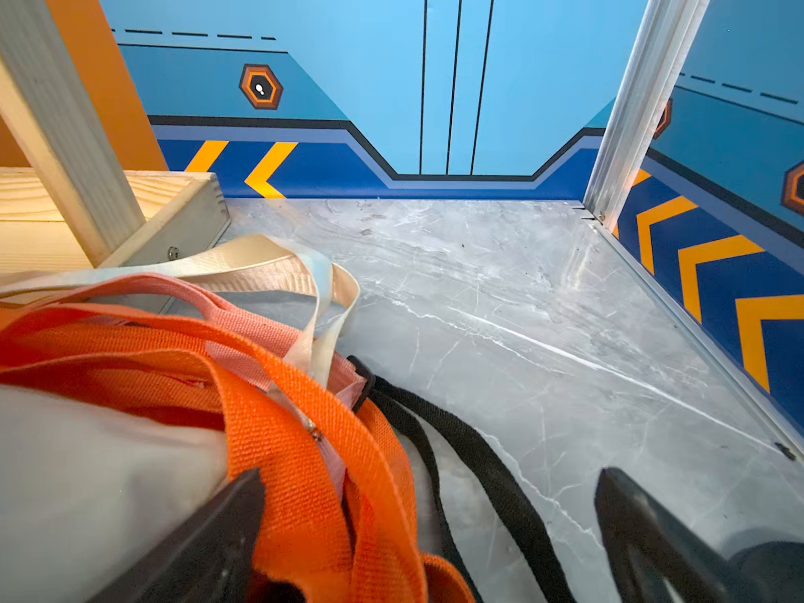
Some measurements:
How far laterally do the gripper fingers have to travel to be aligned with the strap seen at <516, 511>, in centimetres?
Maybe 4 cm to the right.

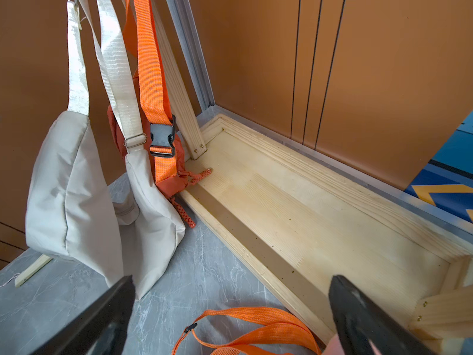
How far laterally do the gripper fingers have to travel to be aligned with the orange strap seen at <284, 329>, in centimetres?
Maybe 8 cm to the right.

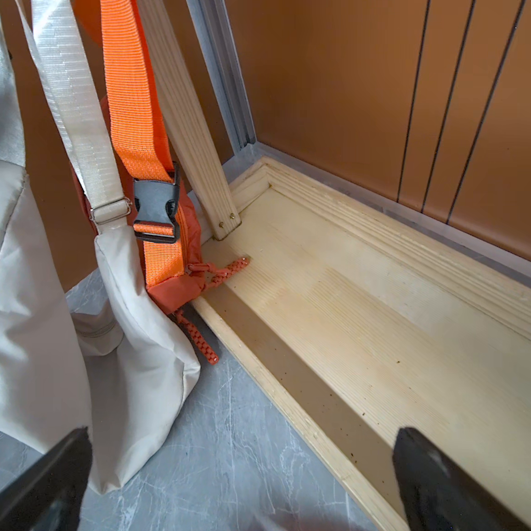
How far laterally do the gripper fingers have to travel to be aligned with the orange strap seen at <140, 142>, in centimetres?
Maybe 8 cm to the left.

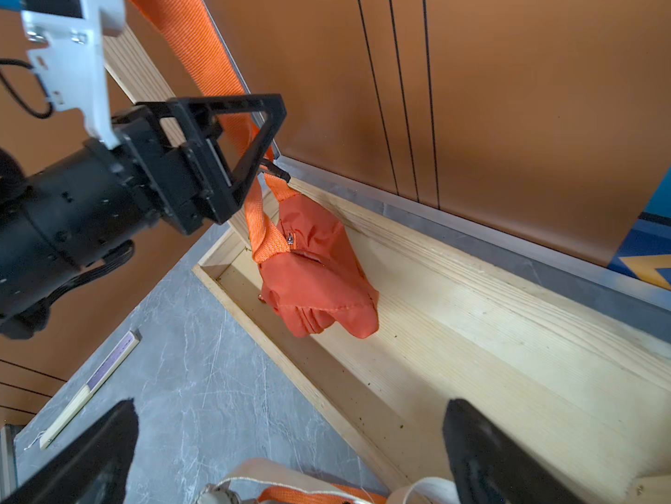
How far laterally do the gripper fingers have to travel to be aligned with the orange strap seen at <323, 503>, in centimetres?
Maybe 3 cm to the right.

